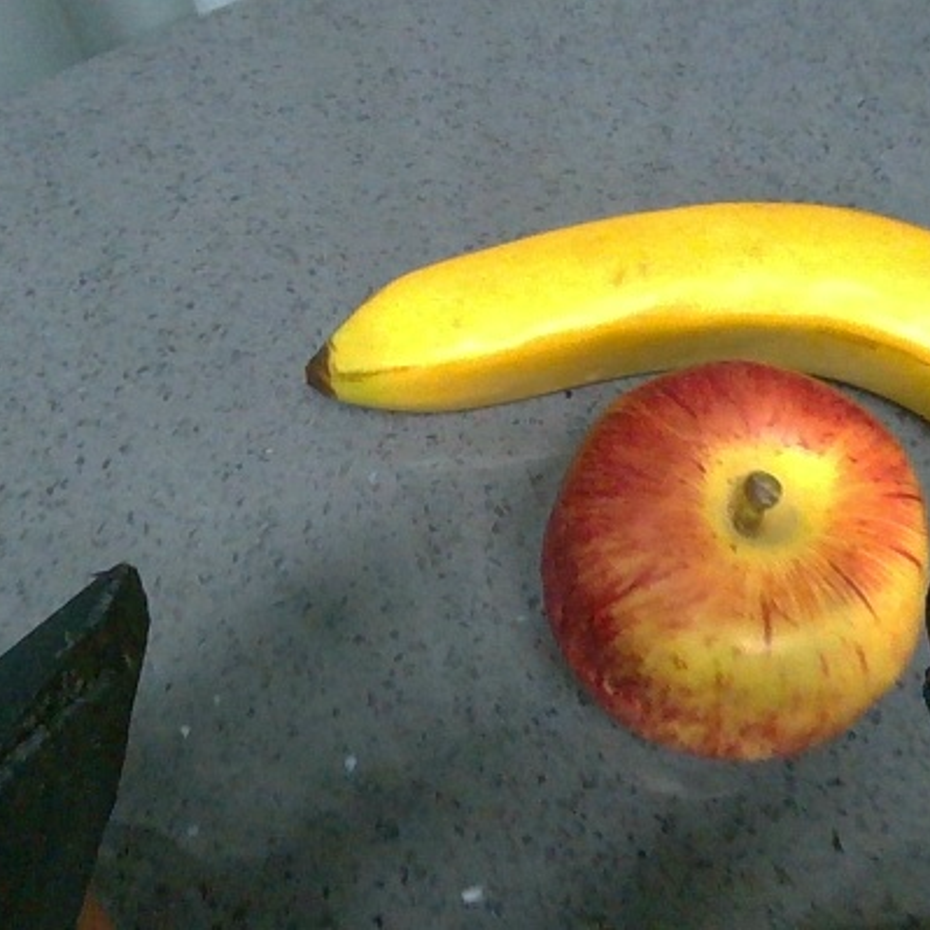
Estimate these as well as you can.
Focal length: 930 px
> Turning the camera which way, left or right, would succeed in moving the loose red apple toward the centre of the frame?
Right.
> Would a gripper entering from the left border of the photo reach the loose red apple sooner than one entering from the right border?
No.
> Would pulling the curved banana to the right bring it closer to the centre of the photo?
No.
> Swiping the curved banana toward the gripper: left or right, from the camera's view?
Left.
